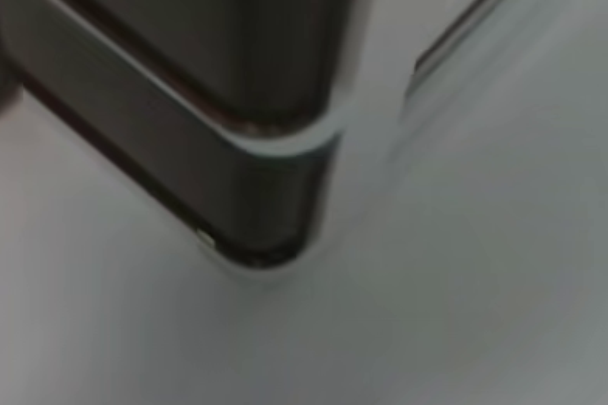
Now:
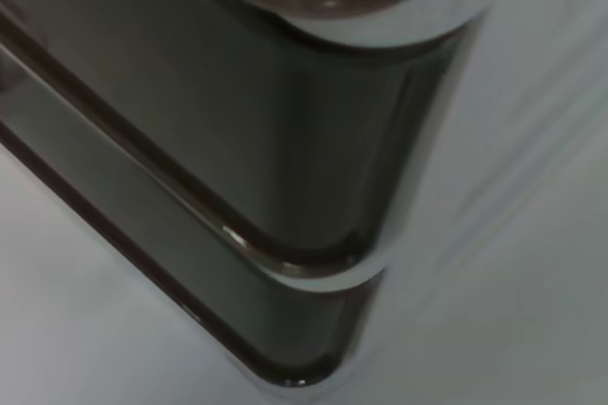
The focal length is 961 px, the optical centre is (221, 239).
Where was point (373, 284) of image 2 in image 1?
[329, 151]
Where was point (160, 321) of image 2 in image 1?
[132, 214]
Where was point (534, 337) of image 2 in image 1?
[485, 222]
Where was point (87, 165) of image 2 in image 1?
[57, 55]
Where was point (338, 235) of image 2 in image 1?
[292, 92]
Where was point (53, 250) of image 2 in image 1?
[27, 148]
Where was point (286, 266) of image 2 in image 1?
[244, 126]
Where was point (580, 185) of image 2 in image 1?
[529, 78]
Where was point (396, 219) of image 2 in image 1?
[345, 76]
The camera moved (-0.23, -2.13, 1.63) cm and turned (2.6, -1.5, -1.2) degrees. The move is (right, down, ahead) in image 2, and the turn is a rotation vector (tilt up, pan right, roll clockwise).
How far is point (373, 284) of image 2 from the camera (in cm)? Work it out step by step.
Same point in image 1: (329, 151)
Lens distortion: small
Without the rotation = (329, 151) rotated by (-2.6, 1.5, 1.2) degrees = (356, 197)
Shift in y = 197 − 284 = -87 px
Pixels from centre = 197 − 239 = -42 px
Depth = (focal length × move down − pixels from centre × move ahead) ÷ shift = (961 × (-2.13) − (-42) × 1.63) ÷ (-87) = (-2046.93 − (-68.46)) ÷ (-87) = -1978.47 ÷ (-87) = 22.7 cm
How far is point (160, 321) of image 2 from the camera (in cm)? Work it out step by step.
Same point in image 1: (132, 214)
Lens distortion: small
Without the rotation = (132, 214) rotated by (-2.6, 1.5, 1.2) degrees = (157, 256)
Shift in y = 256 − 321 = -65 px
Pixels from centre = 256 − 239 = 17 px
Depth = (focal length × move down − pixels from centre × move ahead) ÷ shift = (961 × (-2.13) − 17 × 1.63) ÷ (-65) = (-2046.93 − 27.71) ÷ (-65) = -2074.64 ÷ (-65) = 31.9 cm
